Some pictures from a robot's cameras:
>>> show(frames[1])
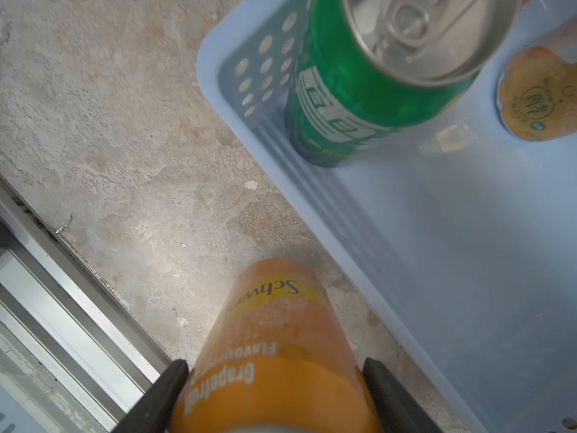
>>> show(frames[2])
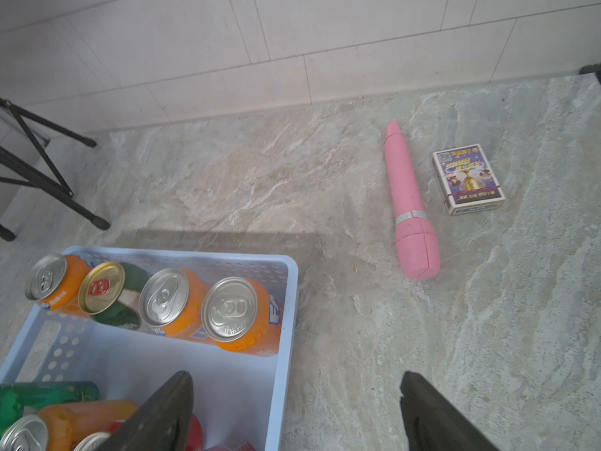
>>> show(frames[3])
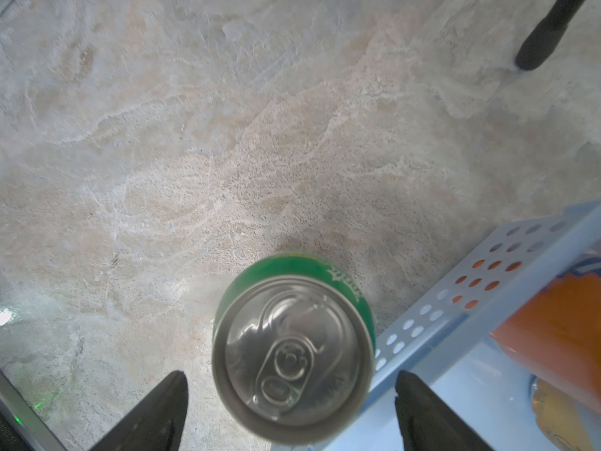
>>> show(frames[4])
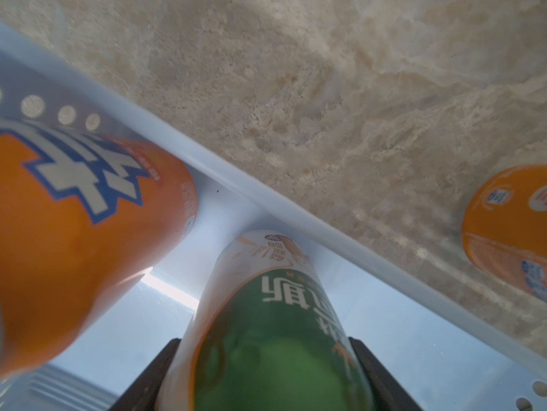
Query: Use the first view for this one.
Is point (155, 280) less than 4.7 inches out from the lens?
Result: No.
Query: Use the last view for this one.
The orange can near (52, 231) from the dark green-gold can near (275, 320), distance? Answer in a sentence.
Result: It's about 2.3 inches.
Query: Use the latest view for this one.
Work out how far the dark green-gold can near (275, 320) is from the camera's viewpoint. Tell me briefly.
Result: Depth: 2.6 inches.
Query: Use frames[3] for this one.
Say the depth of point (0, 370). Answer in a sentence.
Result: Point (0, 370) sits about 8.1 inches away.
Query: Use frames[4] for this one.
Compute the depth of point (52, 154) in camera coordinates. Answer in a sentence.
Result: It's 2.3 inches away.
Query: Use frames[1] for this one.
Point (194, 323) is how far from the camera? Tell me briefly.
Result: Estimated at 7.4 inches.
